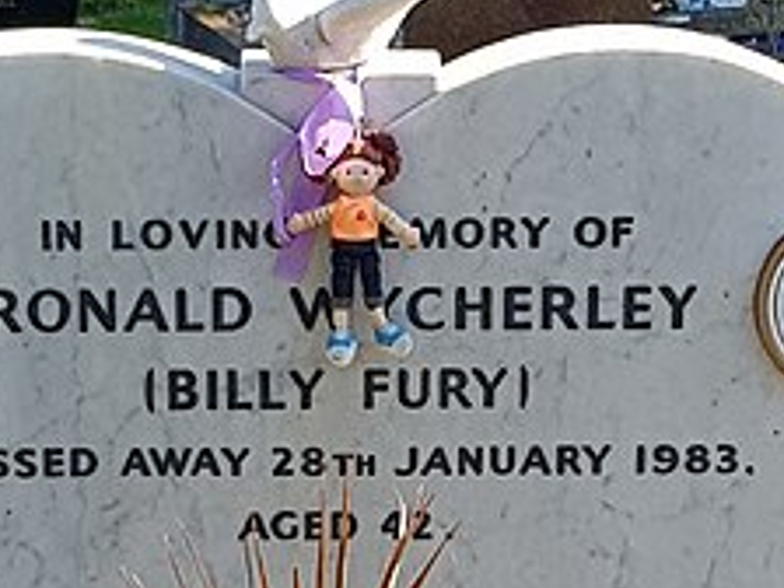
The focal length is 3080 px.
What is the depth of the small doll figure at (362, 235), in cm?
387.3
